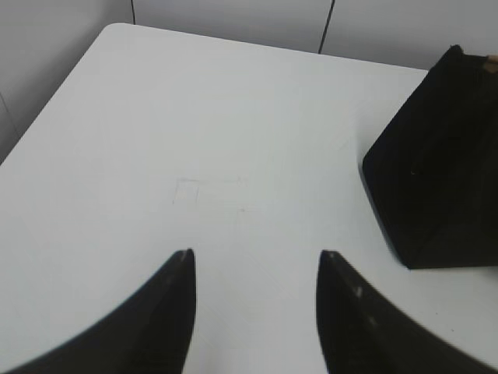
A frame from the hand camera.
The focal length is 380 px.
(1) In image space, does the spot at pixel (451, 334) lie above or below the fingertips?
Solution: Below
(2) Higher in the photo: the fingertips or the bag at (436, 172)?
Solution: The bag at (436, 172)
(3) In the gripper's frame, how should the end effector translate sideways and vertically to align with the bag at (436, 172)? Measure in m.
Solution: Right by 0.16 m; down by 0.04 m
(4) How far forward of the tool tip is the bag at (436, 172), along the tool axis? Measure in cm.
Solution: ~21 cm
